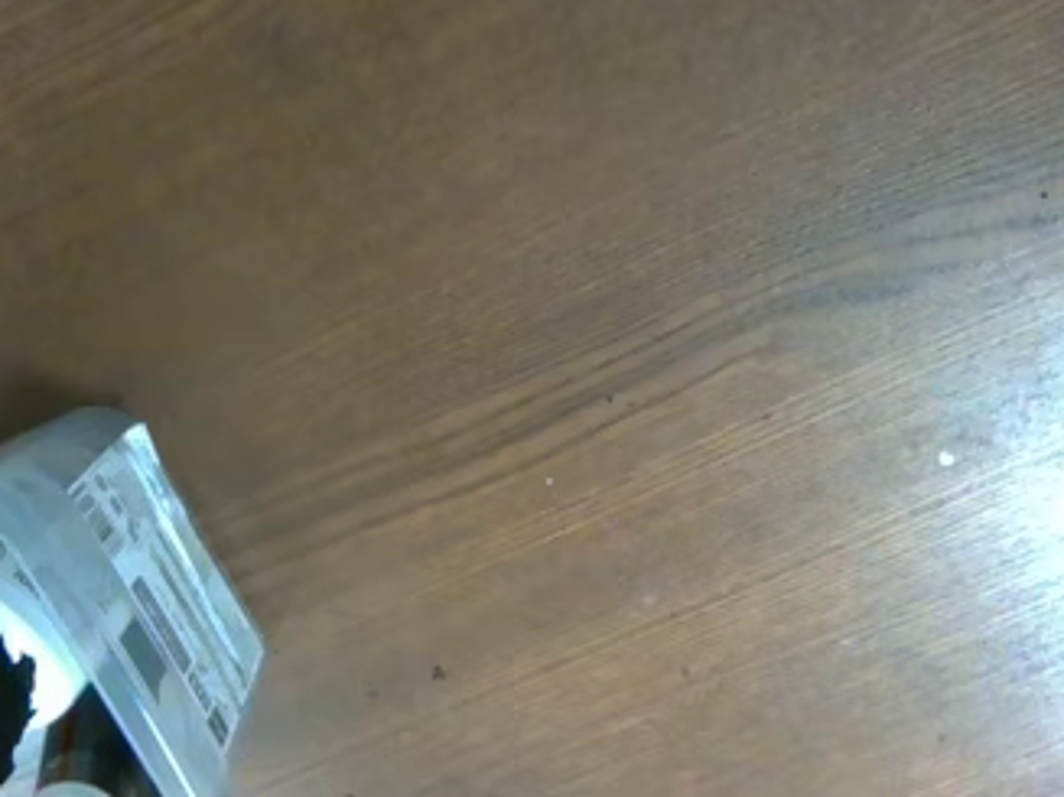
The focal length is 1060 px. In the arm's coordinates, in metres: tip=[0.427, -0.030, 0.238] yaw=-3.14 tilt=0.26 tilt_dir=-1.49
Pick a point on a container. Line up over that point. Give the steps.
Container: pixel (53, 515)
Where the gripper would land: (524, 223)
Gap right in the image: about -0.121 m
Gap up in the image: about -0.067 m
Image right, in the arm's axes = (cos(yaw), sin(yaw)) = (cos(-3.14), sin(-3.14)) = (-1.000, -0.002)
Image up, in the arm's axes = (-sin(yaw), cos(yaw)) = (0.002, -1.000)
Move = gap right * image right + gap up * image up = -0.121 * (-1.000, -0.002) + (-0.067) * (0.002, -1.000) = (0.121, 0.067) m
Goal = tip + move = (0.427, -0.030) + (0.121, 0.067) = (0.548, 0.037) m
Distance to move = sqrt(0.121^2 + 0.067^2) = 0.138 m
Lined up before moving (within 0.02 m)? 0.138 >= 0.02, so no
